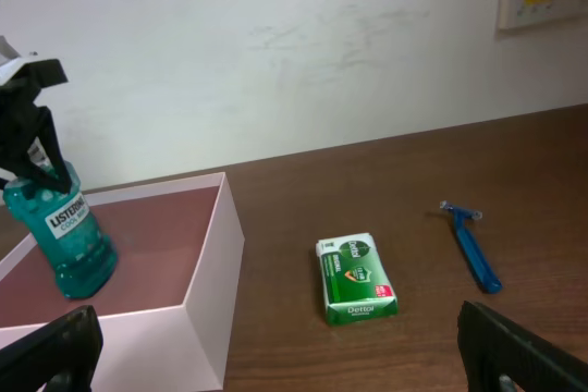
Q: Tell me the distance between the bottle at (53,212) and the blue razor at (487,279).
Options: 0.194 metres | 0.392 metres | 0.791 metres
A: 0.392 metres
Q: Jaw opening for the green Dettol soap bar?
Options: 0.032 metres | 0.052 metres
A: 0.052 metres
